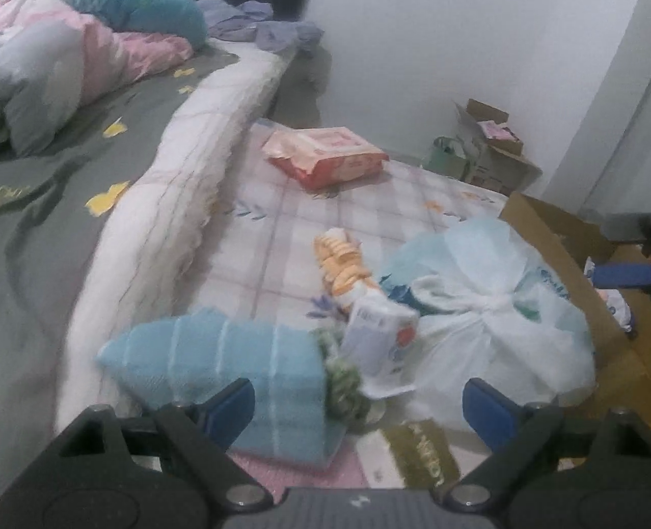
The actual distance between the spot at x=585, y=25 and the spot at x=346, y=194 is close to 1.800 metres.
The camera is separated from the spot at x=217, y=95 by 0.660 metres.
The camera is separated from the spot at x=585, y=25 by 1.283 metres.
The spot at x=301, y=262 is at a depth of 0.417 metres.
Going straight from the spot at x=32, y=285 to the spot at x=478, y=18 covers 2.168 metres.
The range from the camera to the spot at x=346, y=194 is 0.573 metres.
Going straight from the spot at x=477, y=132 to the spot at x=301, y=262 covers 1.713 metres.
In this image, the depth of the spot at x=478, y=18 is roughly 1.603 metres.
